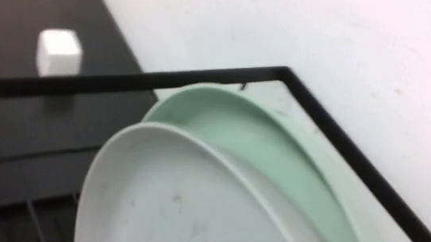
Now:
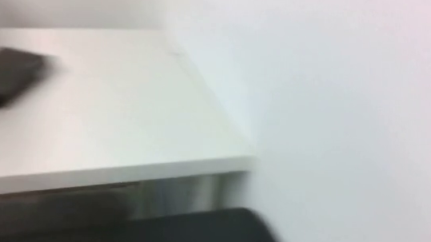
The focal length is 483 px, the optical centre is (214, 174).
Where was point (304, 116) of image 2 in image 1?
out of view
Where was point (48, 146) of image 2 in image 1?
out of view
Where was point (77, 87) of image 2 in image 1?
out of view
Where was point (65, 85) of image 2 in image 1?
out of view
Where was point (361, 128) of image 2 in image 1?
out of view
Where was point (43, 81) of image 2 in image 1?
out of view
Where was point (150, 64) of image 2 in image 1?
out of view
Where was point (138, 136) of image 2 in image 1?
out of view
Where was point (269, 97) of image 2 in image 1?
out of view
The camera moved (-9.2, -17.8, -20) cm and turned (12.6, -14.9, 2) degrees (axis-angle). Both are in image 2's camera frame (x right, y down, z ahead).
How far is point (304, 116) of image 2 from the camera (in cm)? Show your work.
Match in image 1: out of view, so can't triangulate
Depth ~ 69.3 cm
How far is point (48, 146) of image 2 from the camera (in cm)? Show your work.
Match in image 1: out of view, so can't triangulate
Depth ~ 83.1 cm
